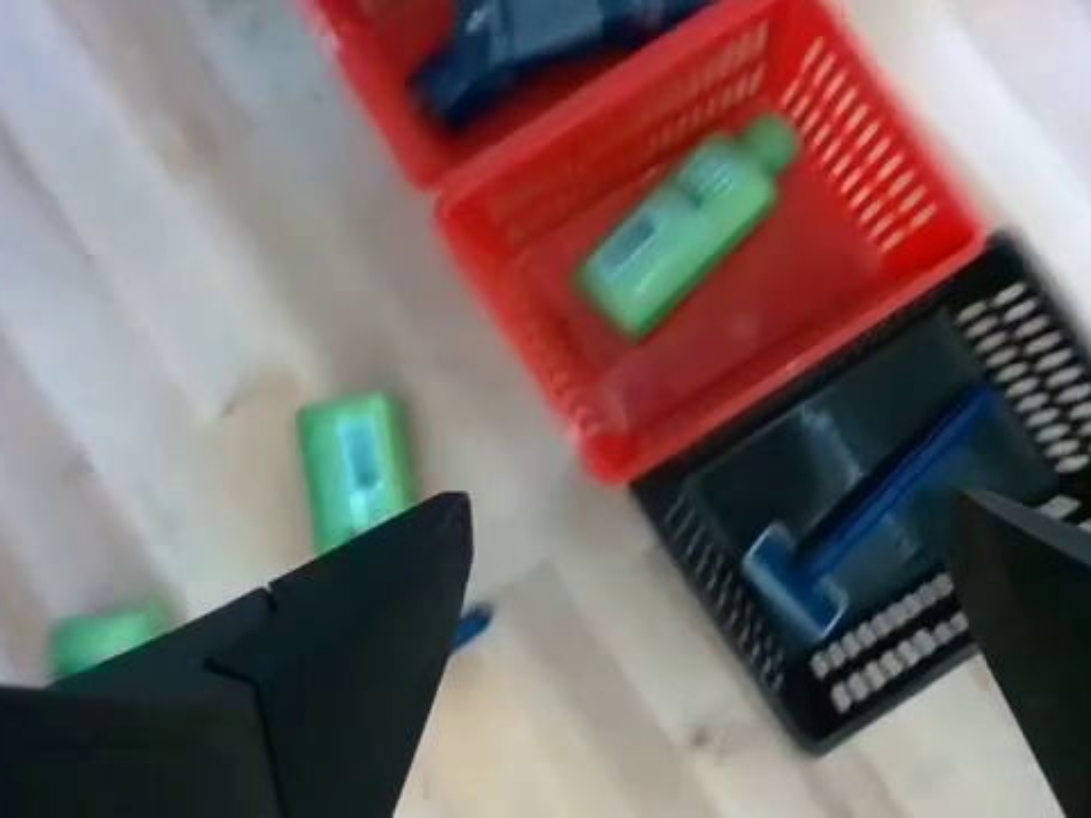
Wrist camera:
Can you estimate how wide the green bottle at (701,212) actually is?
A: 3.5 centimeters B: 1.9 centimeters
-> A: 3.5 centimeters
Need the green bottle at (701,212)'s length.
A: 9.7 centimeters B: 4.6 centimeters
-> A: 9.7 centimeters
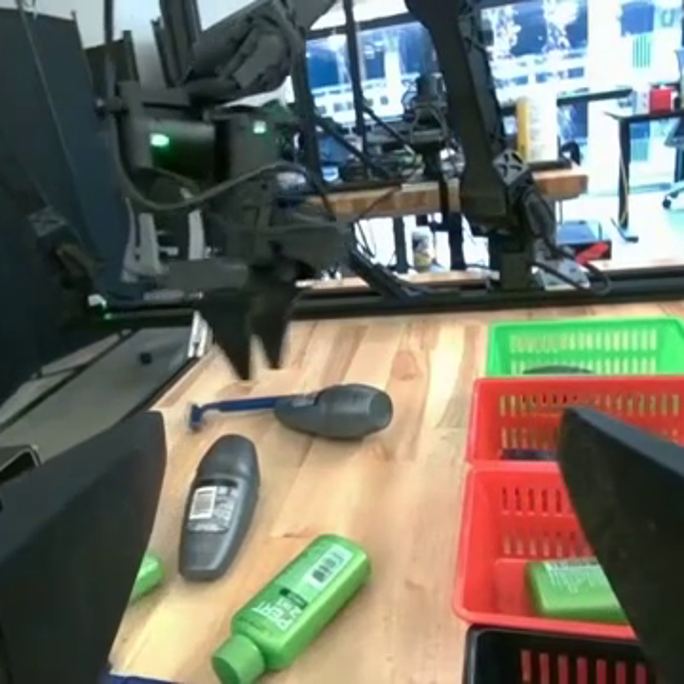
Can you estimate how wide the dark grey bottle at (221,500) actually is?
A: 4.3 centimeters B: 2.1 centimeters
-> A: 4.3 centimeters
